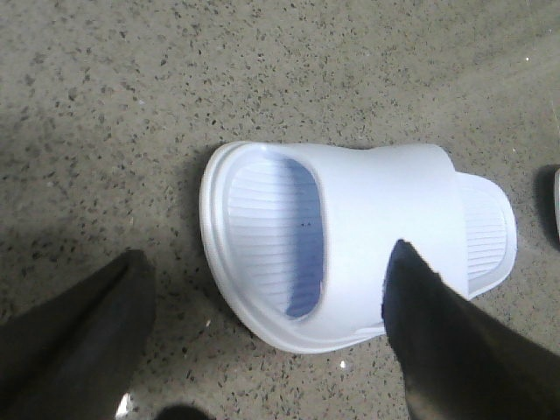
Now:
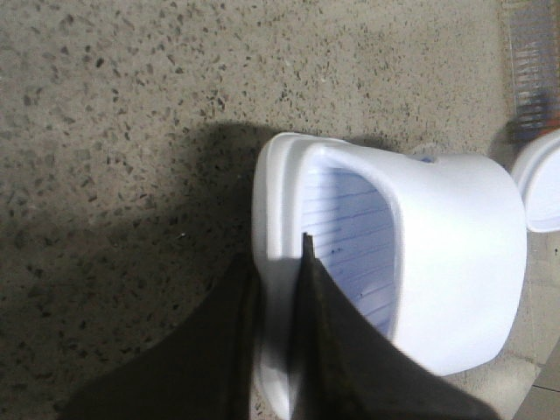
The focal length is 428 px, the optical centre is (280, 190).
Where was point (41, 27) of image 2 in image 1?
[186, 103]
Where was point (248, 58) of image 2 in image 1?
[302, 120]
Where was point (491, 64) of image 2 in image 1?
[531, 130]
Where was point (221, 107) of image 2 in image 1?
hidden
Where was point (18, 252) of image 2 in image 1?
[168, 217]
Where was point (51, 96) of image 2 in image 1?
[188, 137]
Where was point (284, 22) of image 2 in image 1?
[329, 98]
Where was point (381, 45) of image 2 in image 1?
[411, 114]
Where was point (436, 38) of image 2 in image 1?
[465, 109]
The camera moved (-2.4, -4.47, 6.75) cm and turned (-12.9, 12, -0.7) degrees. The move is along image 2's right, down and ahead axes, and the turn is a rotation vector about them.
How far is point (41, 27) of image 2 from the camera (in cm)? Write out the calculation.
In image 1: (186, 103)
Lens distortion: small
Without the rotation = (186, 103) rotated by (12.9, -12, 0.7) degrees = (75, -18)
Shift in y = -18 - 27 = -45 px
Pixels from centre = -18 - 190 = -208 px
Depth = (focal length * move down - pixels from centre * move ahead) / shift = (428 * (-4.47) - (-208) * 6.75) / (-45) = (-1913.16 - (-1404)) / (-45) = -509.16 / (-45) = 11.3 cm
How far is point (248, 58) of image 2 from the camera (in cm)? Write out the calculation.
In image 1: (302, 120)
Lens distortion: small
Without the rotation = (302, 120) rotated by (12.9, -12, 0.7) degrees = (211, 13)
Shift in y = 13 - 58 = -45 px
Pixels from centre = 13 - 190 = -177 px
Depth = (focal length * move down - pixels from centre * move ahead) / shift = (428 * (-4.47) - (-177) * 6.75) / (-45) = (-1913.16 - (-1194.75)) / (-45) = -718.41 / (-45) = 16.0 cm
